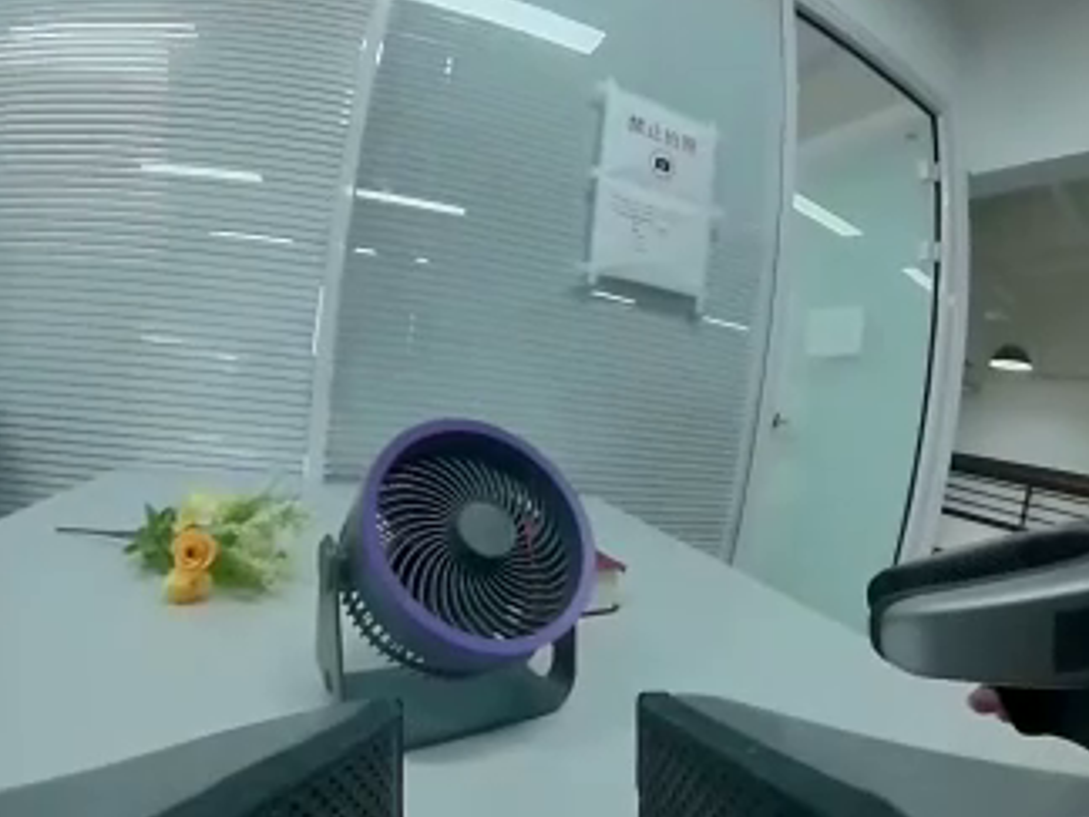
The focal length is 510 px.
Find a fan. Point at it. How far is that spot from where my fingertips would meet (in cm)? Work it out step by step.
Where the fingertips would meet: at (557, 696), depth ≈ 11.0 cm
Fan: at (462, 559), depth ≈ 28.8 cm
Forward = object depth - fingertip depth = 28.8 - 11.0 = 17.8 cm
Right of the fingertips ≈ -4.3 cm
Down from the fingertips ≈ 0.2 cm
Total distance = √(forward² + right² + down²) = √(17.8² + (-4.3)² + 0.2²) = 18.3 cm
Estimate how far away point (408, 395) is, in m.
1.037
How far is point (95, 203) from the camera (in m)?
0.756
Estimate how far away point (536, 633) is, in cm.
27.4
